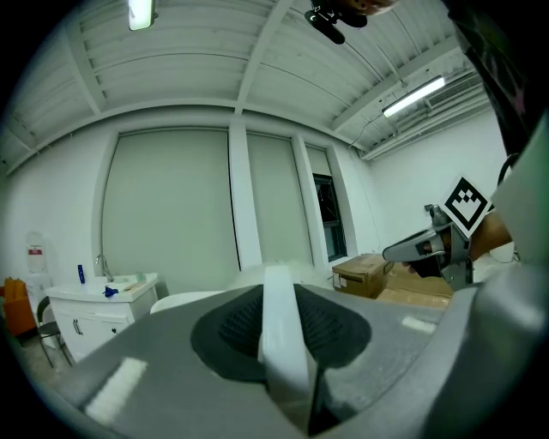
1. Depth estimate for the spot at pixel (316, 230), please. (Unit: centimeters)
163.8 cm
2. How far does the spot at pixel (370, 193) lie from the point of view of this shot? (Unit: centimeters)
243.7 cm
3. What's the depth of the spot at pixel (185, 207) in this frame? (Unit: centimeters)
114.3 cm
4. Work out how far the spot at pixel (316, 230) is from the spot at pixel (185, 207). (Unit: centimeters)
154.0 cm
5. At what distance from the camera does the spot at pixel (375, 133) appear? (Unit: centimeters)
208.1 cm
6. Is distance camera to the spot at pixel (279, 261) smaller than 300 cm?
Yes
